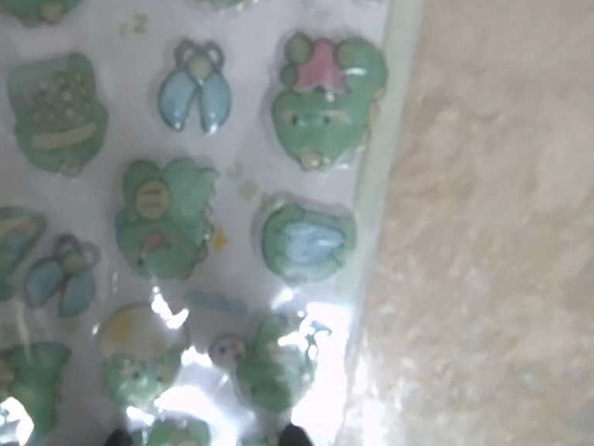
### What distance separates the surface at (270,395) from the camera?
~9.8 centimeters

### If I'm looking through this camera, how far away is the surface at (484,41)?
~8.7 centimeters

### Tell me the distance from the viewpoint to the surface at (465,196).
~9.8 centimeters

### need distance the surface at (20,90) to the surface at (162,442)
~6.2 centimeters

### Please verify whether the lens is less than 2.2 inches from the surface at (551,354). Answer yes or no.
no

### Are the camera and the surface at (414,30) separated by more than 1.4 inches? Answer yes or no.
yes

